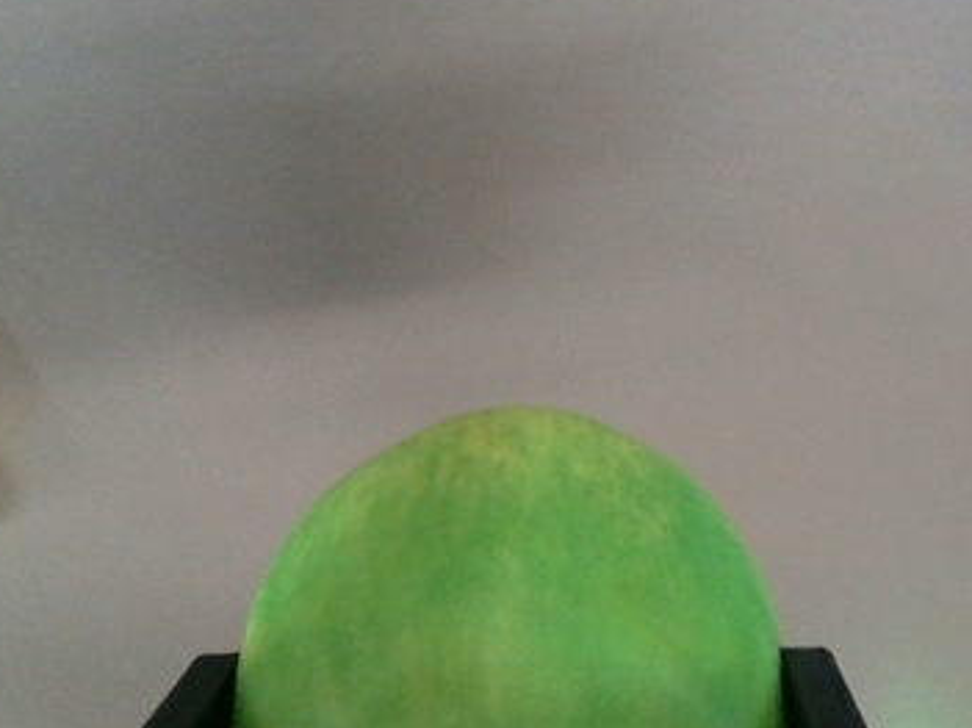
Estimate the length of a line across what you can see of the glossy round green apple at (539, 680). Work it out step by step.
Physical span ≈ 7.0 cm
Opposite edges: (239, 680), (779, 680)
Span in the image = 779 − 239 = 540 px
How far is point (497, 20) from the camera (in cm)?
34.1
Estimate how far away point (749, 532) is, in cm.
47.6
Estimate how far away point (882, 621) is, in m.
0.509
